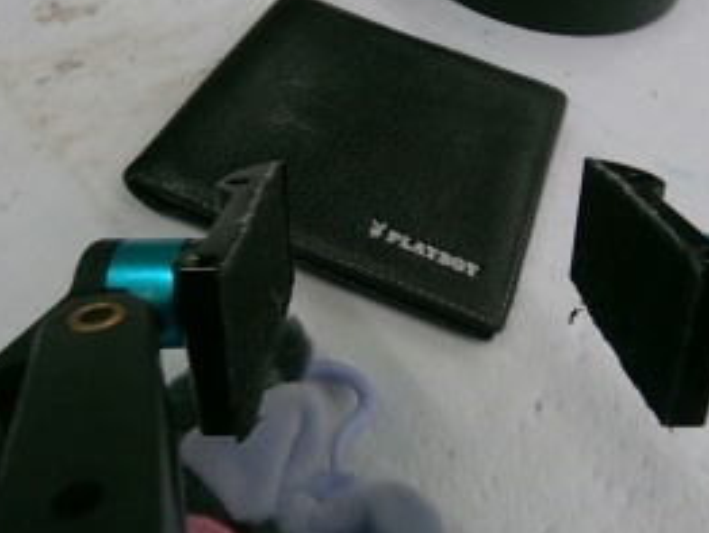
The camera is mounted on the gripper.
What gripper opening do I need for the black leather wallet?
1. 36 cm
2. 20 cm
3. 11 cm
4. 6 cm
3
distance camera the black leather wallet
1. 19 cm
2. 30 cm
1
